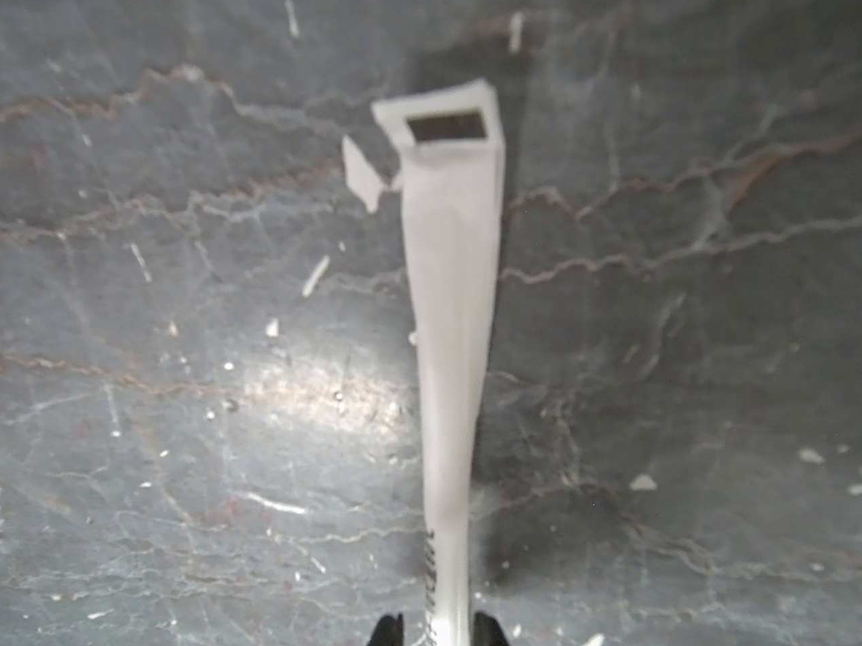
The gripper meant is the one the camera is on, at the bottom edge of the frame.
how far left right up down to get on the laid straw at (453, 322)
Measure in cm.
right 0.1 cm, then up 6.2 cm
In gripper-forward terms, how far away is the laid straw at (453, 322) from the tips, in cm?
0.7 cm
